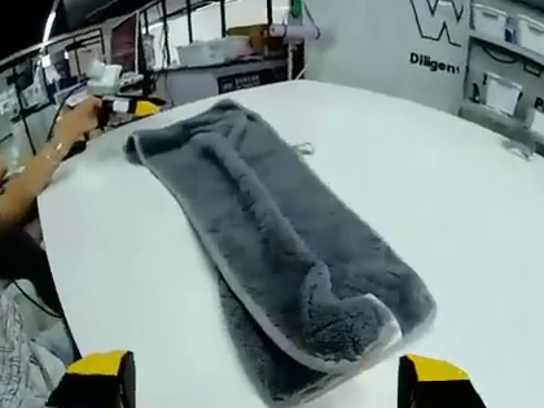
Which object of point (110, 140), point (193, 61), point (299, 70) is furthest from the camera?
point (299, 70)

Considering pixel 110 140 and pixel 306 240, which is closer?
pixel 306 240

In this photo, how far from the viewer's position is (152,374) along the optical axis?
0.536 feet

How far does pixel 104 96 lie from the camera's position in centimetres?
45.2

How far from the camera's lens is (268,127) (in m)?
0.56

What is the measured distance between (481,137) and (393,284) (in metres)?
0.75

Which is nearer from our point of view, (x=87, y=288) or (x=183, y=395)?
(x=183, y=395)

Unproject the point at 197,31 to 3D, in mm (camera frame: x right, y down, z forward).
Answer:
(-1391, -3345, 4354)

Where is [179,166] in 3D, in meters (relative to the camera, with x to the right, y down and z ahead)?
(-0.150, -0.063, 0.425)

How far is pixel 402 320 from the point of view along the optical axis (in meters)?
0.19

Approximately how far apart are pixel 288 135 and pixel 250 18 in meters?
4.11

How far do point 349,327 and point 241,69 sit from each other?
8.460 feet

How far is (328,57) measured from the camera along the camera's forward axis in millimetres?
2534

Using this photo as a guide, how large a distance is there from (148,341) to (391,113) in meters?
0.84

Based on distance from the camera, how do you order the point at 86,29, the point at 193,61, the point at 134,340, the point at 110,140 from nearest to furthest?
the point at 134,340 < the point at 110,140 < the point at 193,61 < the point at 86,29

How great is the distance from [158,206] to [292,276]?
0.22 meters

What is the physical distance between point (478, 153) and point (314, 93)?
609mm

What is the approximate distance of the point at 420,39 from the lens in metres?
1.95

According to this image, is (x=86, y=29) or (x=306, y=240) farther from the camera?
(x=86, y=29)

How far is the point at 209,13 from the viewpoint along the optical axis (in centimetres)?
398.7

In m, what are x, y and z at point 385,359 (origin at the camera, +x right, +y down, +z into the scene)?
(0.088, 0.116, 0.171)

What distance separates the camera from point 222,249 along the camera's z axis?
256 mm

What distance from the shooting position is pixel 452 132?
647 mm
